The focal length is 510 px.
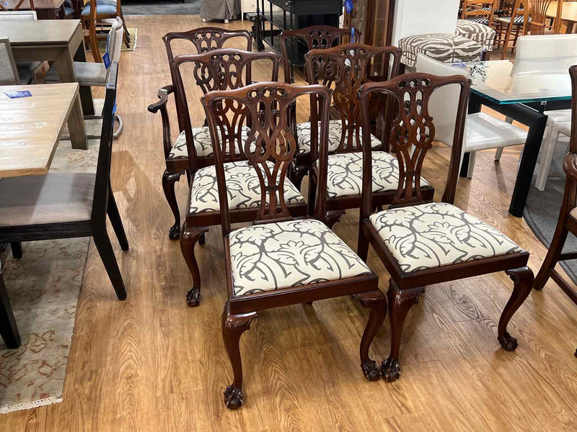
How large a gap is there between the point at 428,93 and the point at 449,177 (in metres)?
0.37

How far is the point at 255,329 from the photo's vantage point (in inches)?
79.4

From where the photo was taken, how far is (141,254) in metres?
2.48

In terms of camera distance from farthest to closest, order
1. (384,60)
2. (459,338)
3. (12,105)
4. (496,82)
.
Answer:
(384,60)
(496,82)
(12,105)
(459,338)

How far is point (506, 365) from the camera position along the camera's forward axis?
183 cm

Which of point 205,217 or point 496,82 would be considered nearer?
point 205,217

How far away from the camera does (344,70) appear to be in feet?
7.55

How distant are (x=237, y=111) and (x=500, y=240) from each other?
113cm

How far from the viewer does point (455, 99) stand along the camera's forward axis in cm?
249

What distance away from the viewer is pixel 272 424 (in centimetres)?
162

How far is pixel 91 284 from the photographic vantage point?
2.28 m

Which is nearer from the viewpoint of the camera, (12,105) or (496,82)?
(12,105)

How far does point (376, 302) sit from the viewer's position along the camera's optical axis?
1.64 meters

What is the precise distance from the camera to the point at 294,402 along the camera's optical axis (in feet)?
5.57

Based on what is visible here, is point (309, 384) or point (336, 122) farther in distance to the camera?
point (336, 122)

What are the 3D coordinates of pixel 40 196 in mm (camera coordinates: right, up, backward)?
(-992, 76, -2021)

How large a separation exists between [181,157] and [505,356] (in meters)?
1.62

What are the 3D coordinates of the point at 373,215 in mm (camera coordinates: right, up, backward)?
(316, 1, -1891)

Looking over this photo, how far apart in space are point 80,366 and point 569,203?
1.95 m

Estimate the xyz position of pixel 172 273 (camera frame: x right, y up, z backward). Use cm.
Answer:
(-53, -27, -233)

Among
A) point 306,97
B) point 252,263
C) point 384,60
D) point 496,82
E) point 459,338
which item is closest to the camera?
point 252,263

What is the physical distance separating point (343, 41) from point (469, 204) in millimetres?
1971

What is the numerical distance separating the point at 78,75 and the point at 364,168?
276cm
